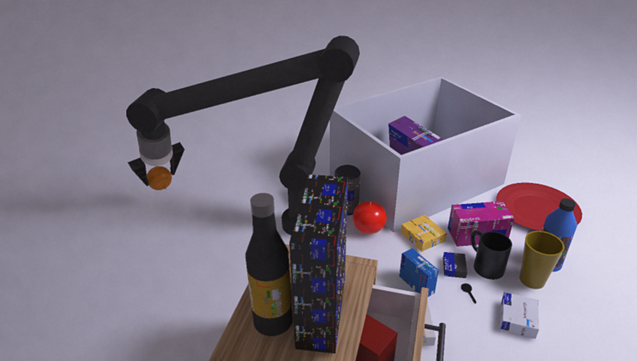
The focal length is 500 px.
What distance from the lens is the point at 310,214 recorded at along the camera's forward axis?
0.65 meters

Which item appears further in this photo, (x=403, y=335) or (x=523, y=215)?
(x=523, y=215)

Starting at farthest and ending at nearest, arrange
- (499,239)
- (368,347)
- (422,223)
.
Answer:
(422,223) > (499,239) > (368,347)

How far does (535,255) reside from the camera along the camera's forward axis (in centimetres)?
104.1

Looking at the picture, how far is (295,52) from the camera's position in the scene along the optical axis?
2.31 meters

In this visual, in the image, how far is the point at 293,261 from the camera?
2.046ft

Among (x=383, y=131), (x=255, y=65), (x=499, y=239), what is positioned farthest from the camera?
(x=255, y=65)

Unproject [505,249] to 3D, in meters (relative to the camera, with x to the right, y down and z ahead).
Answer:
(0.422, 0.155, 1.130)

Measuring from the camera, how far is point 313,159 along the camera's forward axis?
3.778ft

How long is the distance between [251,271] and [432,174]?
2.219 feet

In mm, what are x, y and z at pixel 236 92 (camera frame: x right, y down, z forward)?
(-168, -180, 1027)

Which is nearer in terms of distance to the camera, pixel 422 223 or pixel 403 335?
pixel 403 335

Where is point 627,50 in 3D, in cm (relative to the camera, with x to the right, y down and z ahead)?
(141.8, -59.8, 229.2)

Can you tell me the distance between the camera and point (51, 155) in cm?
157.9

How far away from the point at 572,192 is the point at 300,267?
1.06 metres

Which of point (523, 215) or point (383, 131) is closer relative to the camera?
point (523, 215)

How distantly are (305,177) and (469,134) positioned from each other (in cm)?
42.1

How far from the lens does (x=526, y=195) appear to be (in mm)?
1375

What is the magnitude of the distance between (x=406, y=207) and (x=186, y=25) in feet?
6.21

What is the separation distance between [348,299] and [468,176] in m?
0.65

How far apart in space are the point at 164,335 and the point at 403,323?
481mm

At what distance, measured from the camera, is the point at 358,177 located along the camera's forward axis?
1260mm

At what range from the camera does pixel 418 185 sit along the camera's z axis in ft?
4.00
